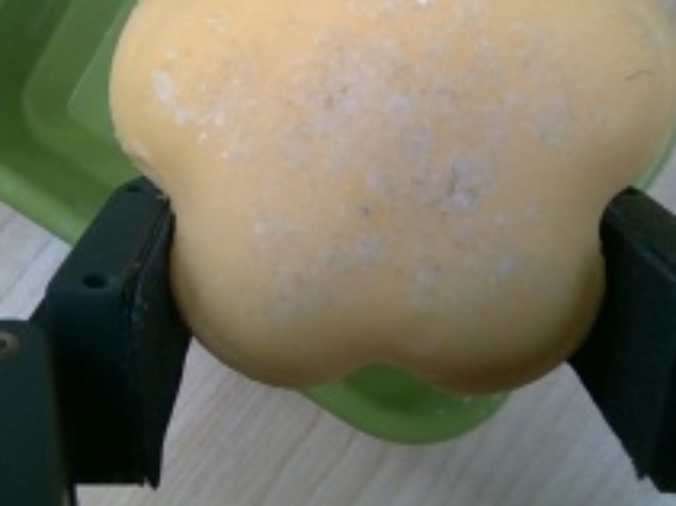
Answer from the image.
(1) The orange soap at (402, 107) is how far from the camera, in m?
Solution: The camera is 0.065 metres from the orange soap at (402, 107).
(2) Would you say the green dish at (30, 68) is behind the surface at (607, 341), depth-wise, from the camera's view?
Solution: yes
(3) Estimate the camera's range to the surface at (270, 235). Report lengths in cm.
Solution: That's 6.8 centimetres.
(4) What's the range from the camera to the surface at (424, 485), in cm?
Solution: Looks like 17.2 centimetres.
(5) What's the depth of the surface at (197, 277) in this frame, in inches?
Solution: Estimated at 2.8 inches.
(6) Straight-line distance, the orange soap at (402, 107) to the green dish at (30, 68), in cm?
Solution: Around 11.2 centimetres.
